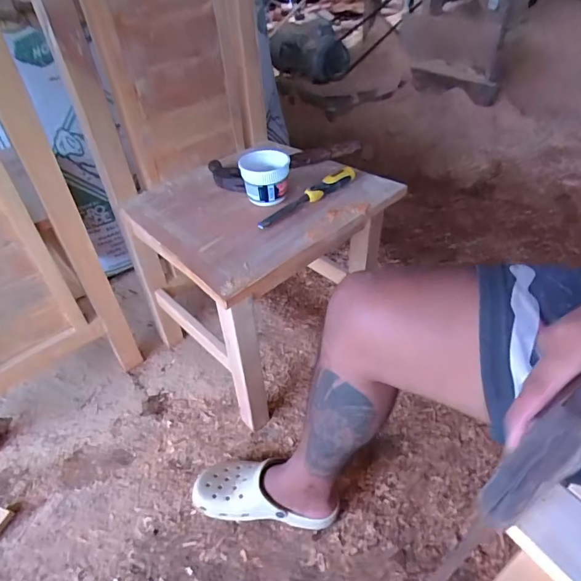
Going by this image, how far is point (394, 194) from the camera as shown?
80.3 cm

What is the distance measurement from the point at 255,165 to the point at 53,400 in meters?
0.769

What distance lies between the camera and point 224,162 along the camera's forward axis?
36.03 inches

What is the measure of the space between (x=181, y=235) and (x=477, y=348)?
0.533 m

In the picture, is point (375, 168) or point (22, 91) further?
point (375, 168)

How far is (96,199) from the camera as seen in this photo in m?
1.193

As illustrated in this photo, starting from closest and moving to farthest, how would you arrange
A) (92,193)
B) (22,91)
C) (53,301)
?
1. (22,91)
2. (53,301)
3. (92,193)

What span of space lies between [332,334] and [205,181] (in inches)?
20.97

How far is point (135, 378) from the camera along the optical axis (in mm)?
1075

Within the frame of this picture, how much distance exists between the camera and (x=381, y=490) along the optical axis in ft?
2.751

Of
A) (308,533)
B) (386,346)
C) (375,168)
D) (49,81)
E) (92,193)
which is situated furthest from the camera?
(375,168)

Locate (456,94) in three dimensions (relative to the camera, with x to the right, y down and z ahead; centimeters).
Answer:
(88.1, -104.1, 221.7)

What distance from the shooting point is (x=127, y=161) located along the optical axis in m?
0.831

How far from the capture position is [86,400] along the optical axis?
1036mm

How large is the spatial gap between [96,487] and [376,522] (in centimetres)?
57.1

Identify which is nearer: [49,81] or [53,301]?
[53,301]

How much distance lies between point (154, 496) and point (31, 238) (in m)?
0.555

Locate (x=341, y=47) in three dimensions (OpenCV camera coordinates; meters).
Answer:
(0.312, -1.497, 2.568)

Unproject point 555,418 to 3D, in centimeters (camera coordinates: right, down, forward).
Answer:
(15.0, 7.3, 23.7)

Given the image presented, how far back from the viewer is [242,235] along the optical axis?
726mm

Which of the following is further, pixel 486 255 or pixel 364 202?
pixel 486 255

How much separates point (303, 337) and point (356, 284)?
674mm

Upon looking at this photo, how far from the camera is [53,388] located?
41.83 inches
